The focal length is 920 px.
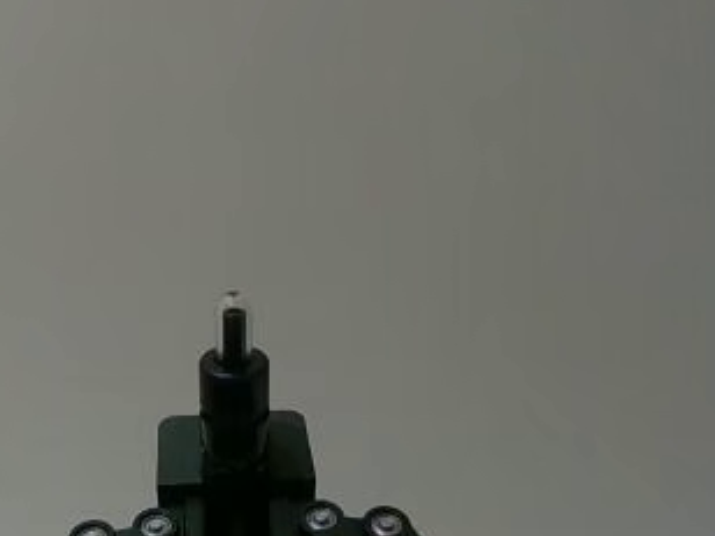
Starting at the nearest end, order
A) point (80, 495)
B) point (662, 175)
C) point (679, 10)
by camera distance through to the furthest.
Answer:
point (679, 10)
point (662, 175)
point (80, 495)

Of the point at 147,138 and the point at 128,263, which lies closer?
the point at 147,138

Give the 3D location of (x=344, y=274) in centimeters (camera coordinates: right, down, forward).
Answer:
(-0.5, 0.2, 31.9)

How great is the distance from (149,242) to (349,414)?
0.320 feet

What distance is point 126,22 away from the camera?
0.29 metres

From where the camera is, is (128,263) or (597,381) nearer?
(597,381)

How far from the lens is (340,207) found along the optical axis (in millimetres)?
306

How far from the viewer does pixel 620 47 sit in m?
0.26

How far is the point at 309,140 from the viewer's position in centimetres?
29.7

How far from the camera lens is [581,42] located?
10.16 inches

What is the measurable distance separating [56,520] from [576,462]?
9.76 inches

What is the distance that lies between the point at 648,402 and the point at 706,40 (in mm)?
117

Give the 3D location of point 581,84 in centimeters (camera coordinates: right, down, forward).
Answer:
(6.2, -5.2, 26.4)

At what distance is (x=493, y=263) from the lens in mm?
301

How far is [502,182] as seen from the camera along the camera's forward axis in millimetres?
286

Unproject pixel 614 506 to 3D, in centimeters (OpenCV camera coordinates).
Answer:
(8.4, 7.9, 33.4)

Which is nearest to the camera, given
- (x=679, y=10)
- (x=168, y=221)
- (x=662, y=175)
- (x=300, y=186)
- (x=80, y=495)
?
(x=679, y=10)

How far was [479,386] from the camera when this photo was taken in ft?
1.07

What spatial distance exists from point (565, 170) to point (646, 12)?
0.166ft

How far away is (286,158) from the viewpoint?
0.994ft

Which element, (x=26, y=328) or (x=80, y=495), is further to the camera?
(x=80, y=495)

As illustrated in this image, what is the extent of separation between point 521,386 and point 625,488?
0.05 metres
